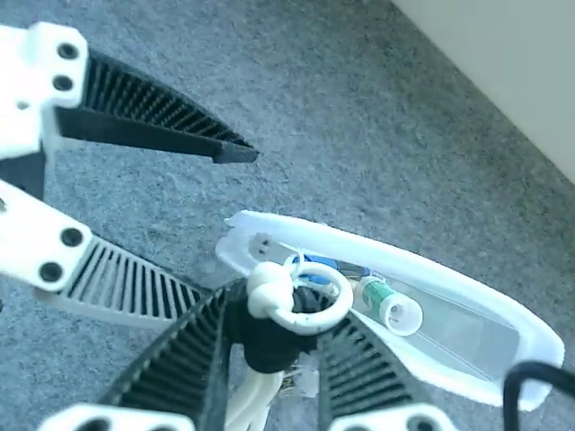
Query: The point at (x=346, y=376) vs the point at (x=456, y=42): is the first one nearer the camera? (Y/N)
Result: Y
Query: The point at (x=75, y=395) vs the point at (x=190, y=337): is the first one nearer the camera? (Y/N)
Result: N
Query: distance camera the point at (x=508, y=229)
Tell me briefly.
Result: It's roughly 394 mm from the lens.
